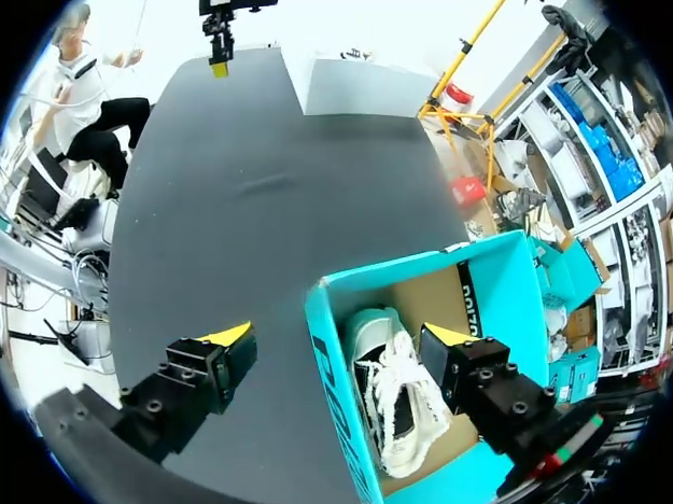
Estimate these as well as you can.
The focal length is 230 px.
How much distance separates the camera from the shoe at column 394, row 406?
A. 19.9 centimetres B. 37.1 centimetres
A
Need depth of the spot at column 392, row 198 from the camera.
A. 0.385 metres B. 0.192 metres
A
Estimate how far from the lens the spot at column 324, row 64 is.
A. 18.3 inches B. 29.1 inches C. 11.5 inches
C
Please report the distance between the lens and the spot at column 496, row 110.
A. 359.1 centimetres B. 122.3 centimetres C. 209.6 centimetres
B
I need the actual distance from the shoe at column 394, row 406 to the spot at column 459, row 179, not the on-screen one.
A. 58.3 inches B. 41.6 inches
A
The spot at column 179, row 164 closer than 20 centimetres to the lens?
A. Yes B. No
B
